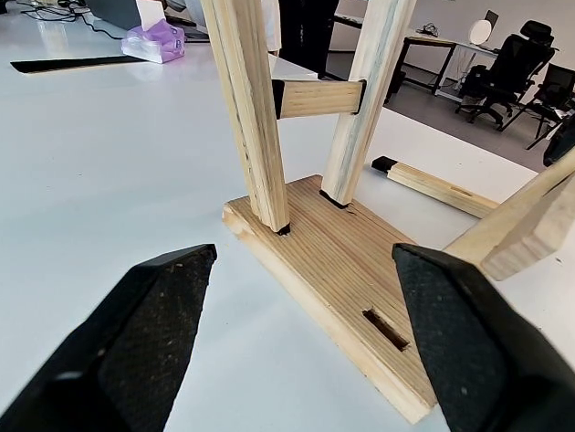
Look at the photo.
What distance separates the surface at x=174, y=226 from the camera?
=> 0.268 m
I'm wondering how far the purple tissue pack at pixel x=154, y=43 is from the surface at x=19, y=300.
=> 0.628 m
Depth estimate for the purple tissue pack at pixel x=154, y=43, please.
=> 0.633 m
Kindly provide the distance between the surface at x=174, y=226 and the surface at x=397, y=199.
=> 0.284 m
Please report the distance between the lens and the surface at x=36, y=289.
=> 0.196 m
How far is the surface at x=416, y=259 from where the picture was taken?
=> 0.079 m
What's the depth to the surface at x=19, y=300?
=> 0.187 m
